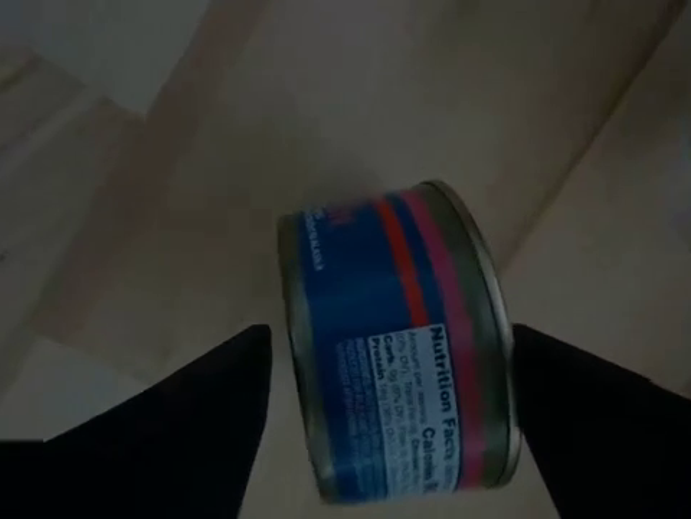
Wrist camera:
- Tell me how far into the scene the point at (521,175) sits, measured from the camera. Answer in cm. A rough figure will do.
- Maybe 17cm.
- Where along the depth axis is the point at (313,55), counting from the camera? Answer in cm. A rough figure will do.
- 15cm from the camera.
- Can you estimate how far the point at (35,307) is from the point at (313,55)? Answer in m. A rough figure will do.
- They're about 0.12m apart.
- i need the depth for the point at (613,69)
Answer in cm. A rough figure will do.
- Close to 17cm.
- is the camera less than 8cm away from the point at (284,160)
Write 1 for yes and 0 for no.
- 0
